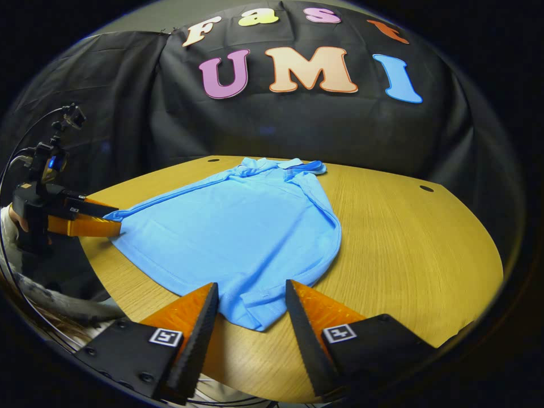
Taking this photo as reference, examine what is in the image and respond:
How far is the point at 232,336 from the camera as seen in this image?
0.319 feet

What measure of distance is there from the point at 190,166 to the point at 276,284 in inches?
25.37

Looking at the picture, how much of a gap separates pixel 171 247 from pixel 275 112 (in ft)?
2.370

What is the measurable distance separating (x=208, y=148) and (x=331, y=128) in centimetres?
62.7

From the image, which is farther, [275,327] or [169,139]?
[169,139]

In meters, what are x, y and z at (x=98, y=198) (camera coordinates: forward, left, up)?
(0.330, 0.477, 0.023)

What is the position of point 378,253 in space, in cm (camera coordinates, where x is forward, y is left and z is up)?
(18.1, -12.8, -6.4)

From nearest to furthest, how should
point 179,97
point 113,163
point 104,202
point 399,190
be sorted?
point 104,202 → point 399,190 → point 113,163 → point 179,97

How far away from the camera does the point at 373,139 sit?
591 millimetres

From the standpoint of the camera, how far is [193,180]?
468 mm

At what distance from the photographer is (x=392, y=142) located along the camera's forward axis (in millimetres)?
558

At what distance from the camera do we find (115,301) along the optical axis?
9.7cm

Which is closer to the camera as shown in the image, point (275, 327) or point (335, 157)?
point (275, 327)

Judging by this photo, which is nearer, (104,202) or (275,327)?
(275,327)

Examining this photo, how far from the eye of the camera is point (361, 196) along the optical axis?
0.354 meters

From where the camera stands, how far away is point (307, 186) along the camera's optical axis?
0.398 meters

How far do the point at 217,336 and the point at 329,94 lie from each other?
81.2 centimetres

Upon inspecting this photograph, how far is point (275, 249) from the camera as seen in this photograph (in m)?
0.201

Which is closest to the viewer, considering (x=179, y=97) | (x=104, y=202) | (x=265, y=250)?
(x=265, y=250)

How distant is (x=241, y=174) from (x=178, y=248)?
32.7cm

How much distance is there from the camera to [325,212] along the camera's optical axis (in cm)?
27.6

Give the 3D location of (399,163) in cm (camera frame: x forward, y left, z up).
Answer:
(58.6, -52.3, 18.7)

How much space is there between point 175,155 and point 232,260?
0.974 metres
